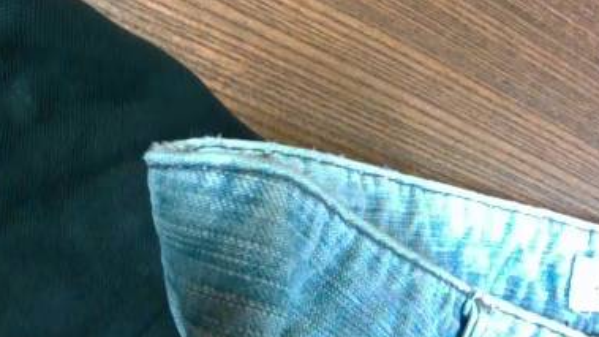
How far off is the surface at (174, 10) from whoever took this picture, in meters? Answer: 0.139 m.
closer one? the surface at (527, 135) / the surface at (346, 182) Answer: The surface at (346, 182).
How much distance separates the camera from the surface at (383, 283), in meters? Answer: 0.161 m.
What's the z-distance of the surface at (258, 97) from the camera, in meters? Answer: 0.149 m.
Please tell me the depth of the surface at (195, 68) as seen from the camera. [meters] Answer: 0.142 m.
